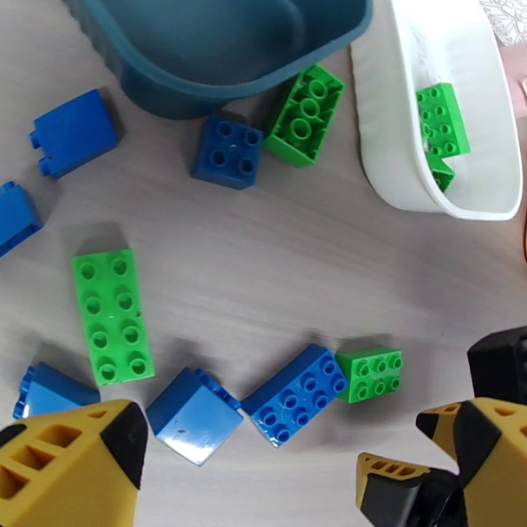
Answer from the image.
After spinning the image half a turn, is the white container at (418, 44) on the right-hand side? No.
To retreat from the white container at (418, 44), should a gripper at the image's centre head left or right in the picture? Left.
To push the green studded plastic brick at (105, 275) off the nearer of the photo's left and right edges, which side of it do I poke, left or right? Right.
